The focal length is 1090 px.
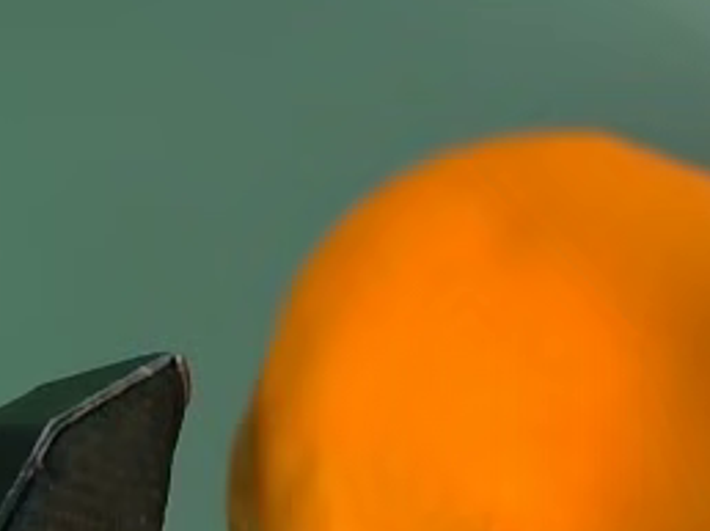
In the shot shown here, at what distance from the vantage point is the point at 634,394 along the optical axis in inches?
3.67

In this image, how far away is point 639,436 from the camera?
0.09 meters

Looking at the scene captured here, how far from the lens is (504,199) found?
104 mm

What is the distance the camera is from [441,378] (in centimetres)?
9.6

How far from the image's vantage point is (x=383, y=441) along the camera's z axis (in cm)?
9.5

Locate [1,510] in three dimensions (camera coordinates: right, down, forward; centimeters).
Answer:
(-2.2, 1.5, 6.8)

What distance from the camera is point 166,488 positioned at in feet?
0.30

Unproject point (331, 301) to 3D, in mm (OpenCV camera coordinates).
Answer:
(-2, 3, 103)

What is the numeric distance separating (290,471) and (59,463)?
28mm

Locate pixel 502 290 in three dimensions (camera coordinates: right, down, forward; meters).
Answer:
(0.014, 0.002, 0.099)

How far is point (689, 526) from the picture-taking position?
0.291 feet

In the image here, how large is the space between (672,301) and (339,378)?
31mm

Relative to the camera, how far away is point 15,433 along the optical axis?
7.6cm

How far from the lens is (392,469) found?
0.09 m

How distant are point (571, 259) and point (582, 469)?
0.065 ft
